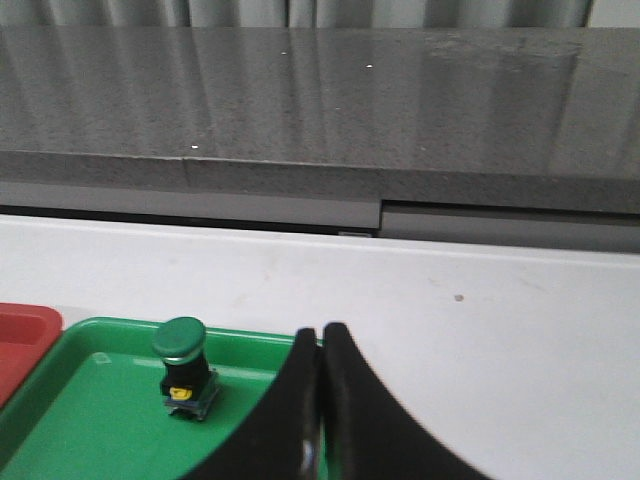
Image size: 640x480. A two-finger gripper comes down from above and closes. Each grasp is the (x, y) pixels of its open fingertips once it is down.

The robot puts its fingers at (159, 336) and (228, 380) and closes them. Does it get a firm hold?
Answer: Yes

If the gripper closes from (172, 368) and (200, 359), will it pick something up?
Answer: No

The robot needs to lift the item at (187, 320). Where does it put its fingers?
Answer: [[145, 378], [225, 350]]

